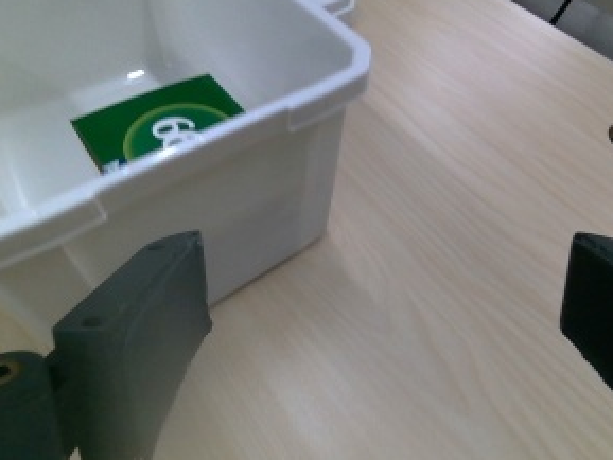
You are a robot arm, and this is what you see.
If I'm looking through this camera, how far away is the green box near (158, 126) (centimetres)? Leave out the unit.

23.0

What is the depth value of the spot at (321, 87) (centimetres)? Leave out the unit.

17.6

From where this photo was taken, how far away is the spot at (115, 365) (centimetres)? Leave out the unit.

6.7

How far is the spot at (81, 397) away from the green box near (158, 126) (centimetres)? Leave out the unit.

18.2

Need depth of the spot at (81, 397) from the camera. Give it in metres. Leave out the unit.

0.069

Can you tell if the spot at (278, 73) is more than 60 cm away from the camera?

No

